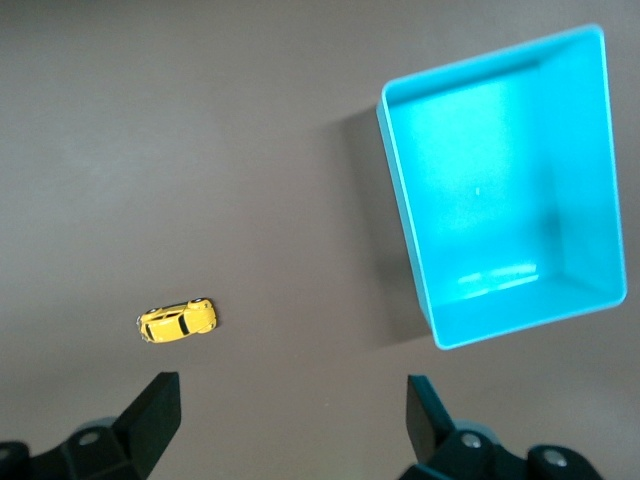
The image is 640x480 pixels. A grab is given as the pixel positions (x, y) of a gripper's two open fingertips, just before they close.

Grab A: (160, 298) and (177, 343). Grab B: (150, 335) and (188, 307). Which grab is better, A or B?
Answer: A

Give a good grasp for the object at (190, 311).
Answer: [[166, 293], [189, 345]]

